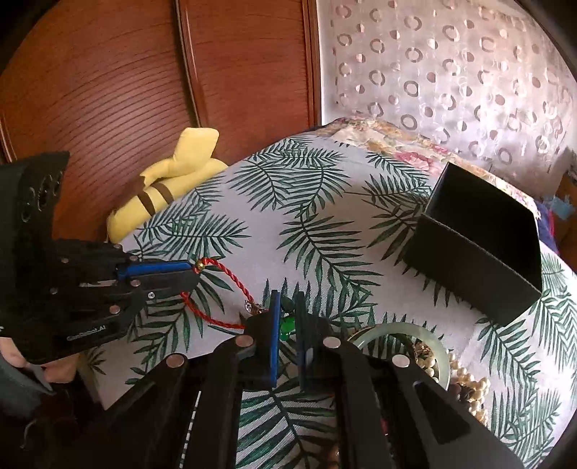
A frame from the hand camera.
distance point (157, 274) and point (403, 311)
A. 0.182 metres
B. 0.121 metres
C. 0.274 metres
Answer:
A
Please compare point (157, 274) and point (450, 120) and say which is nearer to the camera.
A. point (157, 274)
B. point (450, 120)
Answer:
A
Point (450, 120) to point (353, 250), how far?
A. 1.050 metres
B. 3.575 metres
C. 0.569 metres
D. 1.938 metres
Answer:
D
